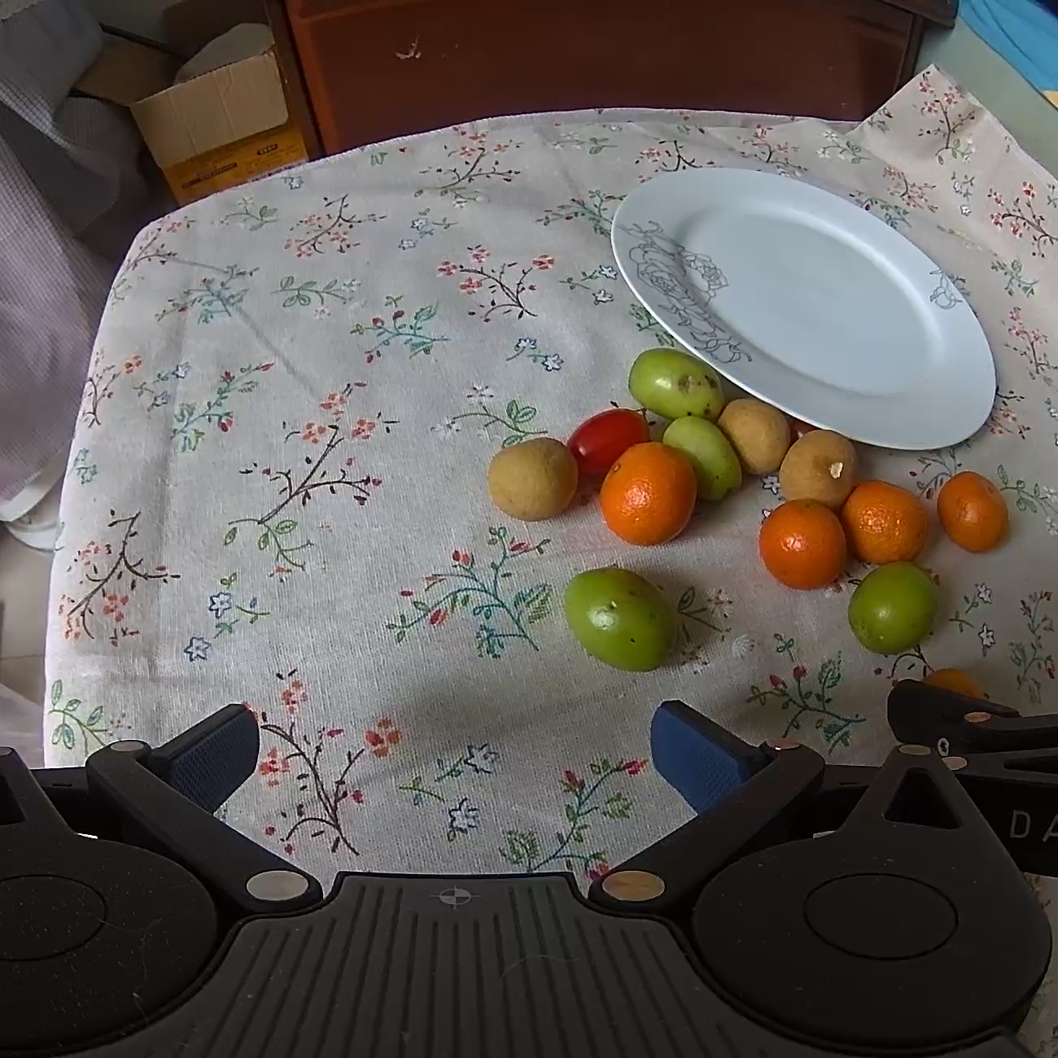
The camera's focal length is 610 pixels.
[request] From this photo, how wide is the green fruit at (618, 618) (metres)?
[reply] ~0.032 m
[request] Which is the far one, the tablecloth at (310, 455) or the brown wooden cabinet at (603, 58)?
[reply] the brown wooden cabinet
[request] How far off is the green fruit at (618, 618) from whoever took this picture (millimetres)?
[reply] ~166 mm
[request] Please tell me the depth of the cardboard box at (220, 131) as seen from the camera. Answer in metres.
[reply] ~0.374 m
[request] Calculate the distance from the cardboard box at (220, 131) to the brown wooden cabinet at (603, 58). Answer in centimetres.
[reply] ~30.3 cm
